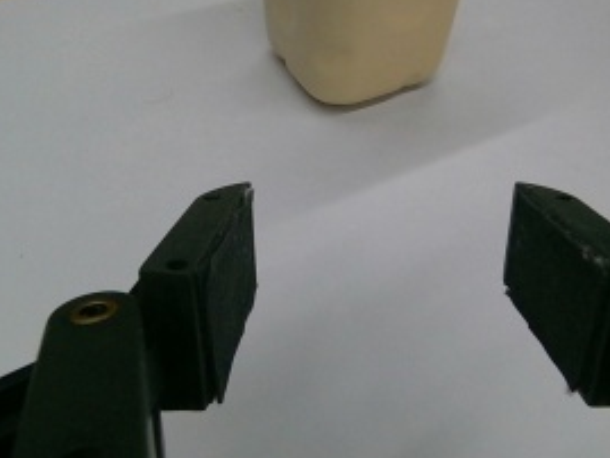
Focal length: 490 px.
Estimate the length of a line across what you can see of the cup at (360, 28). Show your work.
Physical size: about 9.9 cm
Edge pixels: (266, 28), (450, 28)
Apparent size = 450 - 266 = 184 px
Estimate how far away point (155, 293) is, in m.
0.073
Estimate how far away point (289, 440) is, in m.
0.159
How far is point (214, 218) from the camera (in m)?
0.091
